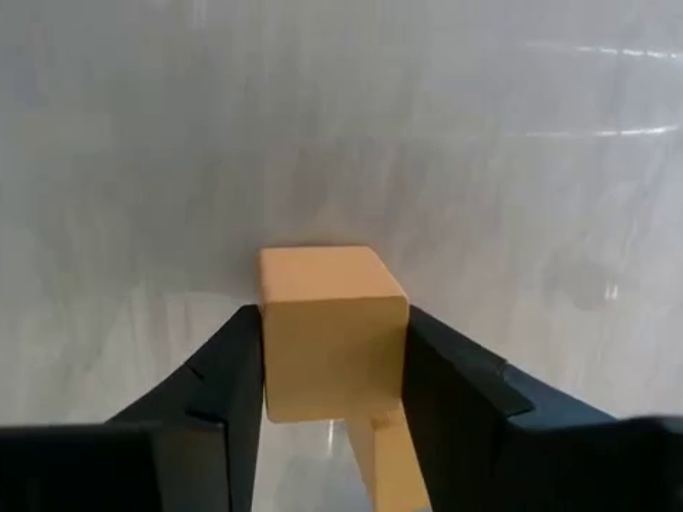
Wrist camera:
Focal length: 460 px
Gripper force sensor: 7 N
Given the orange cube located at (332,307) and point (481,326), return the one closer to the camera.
orange cube located at (332,307)
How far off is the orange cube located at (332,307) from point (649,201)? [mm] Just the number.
104
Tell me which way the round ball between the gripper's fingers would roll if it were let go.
The object between the fingers is a block with flat faces, not a round ball.
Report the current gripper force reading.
7 N
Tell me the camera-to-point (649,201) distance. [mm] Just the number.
141
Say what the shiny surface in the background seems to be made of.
Probably metal
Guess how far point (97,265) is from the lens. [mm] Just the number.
112
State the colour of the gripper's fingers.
The gripper's fingers are black.
